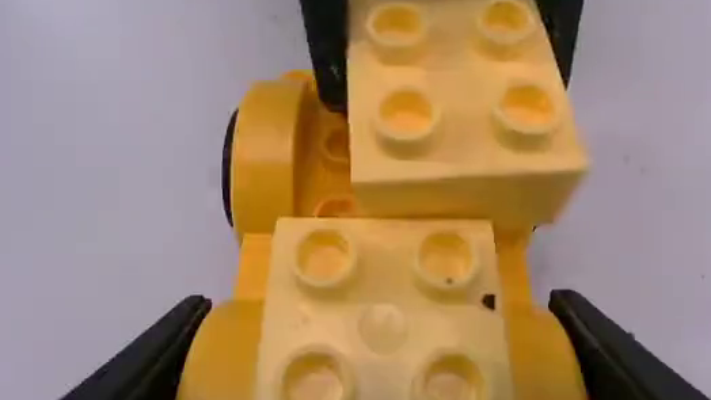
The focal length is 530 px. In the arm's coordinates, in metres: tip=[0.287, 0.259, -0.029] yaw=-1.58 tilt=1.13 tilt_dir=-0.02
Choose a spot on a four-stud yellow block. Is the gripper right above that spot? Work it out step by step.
Four-stud yellow block: pixel (459, 90)
Where the gripper would land: (385, 324)
Error right in the image: about 0.011 m
Error up in the image: about 0.024 m
Image right, in the arm's axes = (cos(yaw), sin(yaw)) = (cos(-1.58), sin(-1.58)) = (-0.009, -1.000)
Image up, in the arm's axes = (-sin(yaw), cos(yaw)) = (1.000, -0.009)
Move = error right * image right + error up * image up = 0.011 * (-0.009, -1.000) + 0.024 * (1.000, -0.009) = (0.024, -0.011) m
Target = tip + move = (0.287, 0.259) + (0.024, -0.011) = (0.311, 0.248) m
Distance to move = sqrt(0.024^2 + (-0.011)^2) = 0.026 m
Lined up (within 0.02 m)? 0.026 >= 0.02, so no
